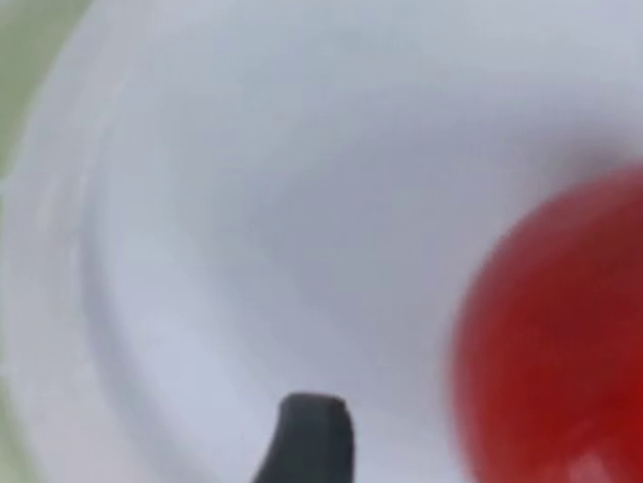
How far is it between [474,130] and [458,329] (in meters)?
0.052

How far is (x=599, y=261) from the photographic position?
0.610 feet

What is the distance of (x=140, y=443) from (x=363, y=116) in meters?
0.090

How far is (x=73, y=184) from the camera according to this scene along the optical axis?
24.2 cm

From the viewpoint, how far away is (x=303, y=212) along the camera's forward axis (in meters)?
0.247

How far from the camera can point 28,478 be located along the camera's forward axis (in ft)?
0.870

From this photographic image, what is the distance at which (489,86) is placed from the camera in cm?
23.9

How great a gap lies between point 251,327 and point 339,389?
2.4 cm

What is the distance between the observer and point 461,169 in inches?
9.59

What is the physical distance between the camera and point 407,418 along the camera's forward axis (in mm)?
256

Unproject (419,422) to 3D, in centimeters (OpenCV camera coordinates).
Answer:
(2.2, 4.1, 25.6)

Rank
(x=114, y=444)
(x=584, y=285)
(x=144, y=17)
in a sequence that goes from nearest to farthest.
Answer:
(x=584, y=285)
(x=144, y=17)
(x=114, y=444)

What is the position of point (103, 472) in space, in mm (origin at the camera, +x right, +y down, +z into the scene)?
(-49, 52, 251)

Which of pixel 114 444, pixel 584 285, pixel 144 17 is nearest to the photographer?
pixel 584 285

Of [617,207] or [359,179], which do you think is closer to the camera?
[617,207]

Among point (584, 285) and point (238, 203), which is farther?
point (238, 203)

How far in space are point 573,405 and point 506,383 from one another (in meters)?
0.013

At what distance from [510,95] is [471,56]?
0.46 inches

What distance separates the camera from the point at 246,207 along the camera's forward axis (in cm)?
24.7

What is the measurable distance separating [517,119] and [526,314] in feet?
0.206

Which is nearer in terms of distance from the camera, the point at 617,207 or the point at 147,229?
the point at 617,207

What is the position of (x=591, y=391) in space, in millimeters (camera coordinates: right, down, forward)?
(43, 24, 181)

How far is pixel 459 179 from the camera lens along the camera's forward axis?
0.244m
